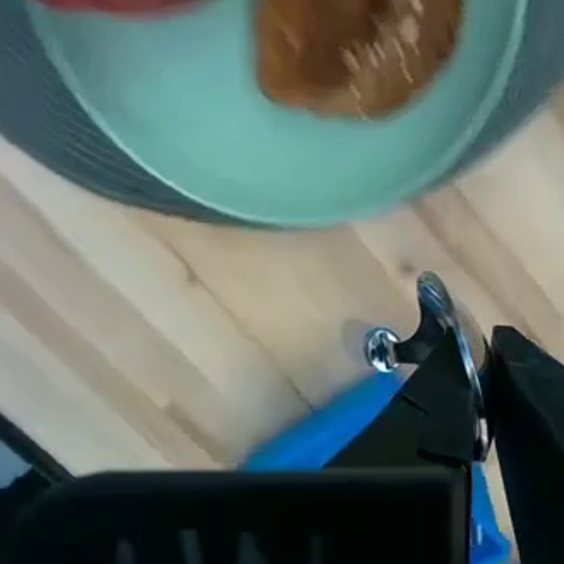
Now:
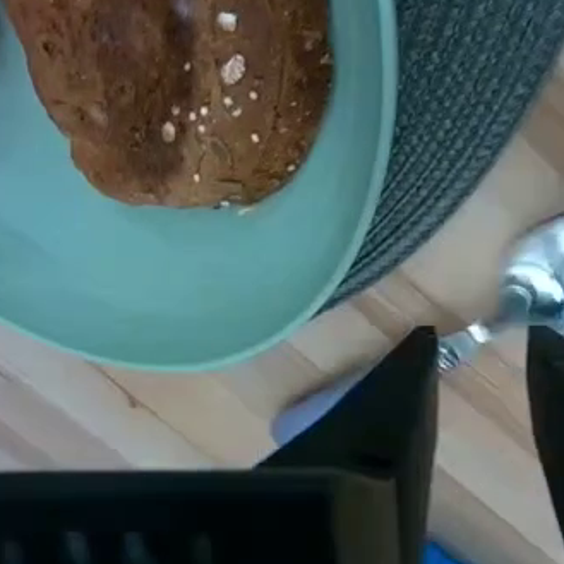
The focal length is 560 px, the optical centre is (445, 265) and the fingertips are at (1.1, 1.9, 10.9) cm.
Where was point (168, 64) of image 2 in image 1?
[363, 17]
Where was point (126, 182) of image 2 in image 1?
[296, 88]
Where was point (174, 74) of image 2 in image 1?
[364, 24]
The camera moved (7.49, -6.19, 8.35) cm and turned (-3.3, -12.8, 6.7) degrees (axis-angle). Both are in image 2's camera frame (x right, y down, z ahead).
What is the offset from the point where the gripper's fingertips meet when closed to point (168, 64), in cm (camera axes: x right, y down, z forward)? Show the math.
Match in image 1: (363, 17)
Lens distortion: small
With the camera's turn undone = (363, 17) rotated by (3.3, 12.8, -6.7) degrees = (457, -15)
Disparity in x = 457 - 168 = 289 px
Pixels from centre = 457 - 445 = 12 px
Depth = (focal length · move right - pixels from centre · move ahead) / disparity = (560 · 7.49 - 12 · 8.35) / 289 = (4194.4 - 100.2) / 289 = 4094.2 / 289 = 14.2 cm
Right of the camera = (x - centre x) · depth / focal length = (168 - 445) · 14.2 / 560 = -7.0 cm
Down from the camera = (y - centre y) · depth / focal length = (64 - 265) · 14.2 / 560 = -5.1 cm
Offset = (right, down, depth) - fingertips = (-7.0, -5.1, 14.2) - (1.1, 1.9, 10.9) = (-8.1, -7.0, 3.3) cm
If I closed now, would that point be between the fingertips? no
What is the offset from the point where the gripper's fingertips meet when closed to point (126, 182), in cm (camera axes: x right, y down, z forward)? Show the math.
Match in image 1: (296, 88)
Lens distortion: small
With the camera's turn undone = (296, 88) rotated by (3.3, 12.8, -6.7) degrees = (402, 70)
Disparity in x = 402 - 126 = 276 px
Pixels from centre = 402 - 445 = -43 px
Depth = (focal length · move right - pixels from centre · move ahead) / disparity = (560 · 7.49 - (-43) · 8.35) / 276 = (4194.4 - (-359.05)) / 276 = 4553.45 / 276 = 16.5 cm
Right of the camera = (x - centre x) · depth / focal length = (126 - 445) · 16.5 / 560 = -9.4 cm
Down from the camera = (y - centre y) · depth / focal length = (182 - 265) · 16.5 / 560 = -2.4 cm
Offset = (right, down, depth) - fingertips = (-9.4, -2.4, 16.5) - (1.1, 1.9, 10.9) = (-10.5, -4.3, 5.6) cm
If I closed now, would that point be between the fingertips? no
